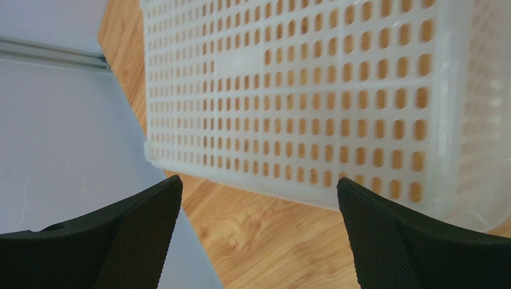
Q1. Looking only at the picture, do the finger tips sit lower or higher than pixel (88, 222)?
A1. higher

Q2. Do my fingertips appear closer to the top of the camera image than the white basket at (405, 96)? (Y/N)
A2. N

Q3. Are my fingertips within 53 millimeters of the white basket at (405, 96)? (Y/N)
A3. N

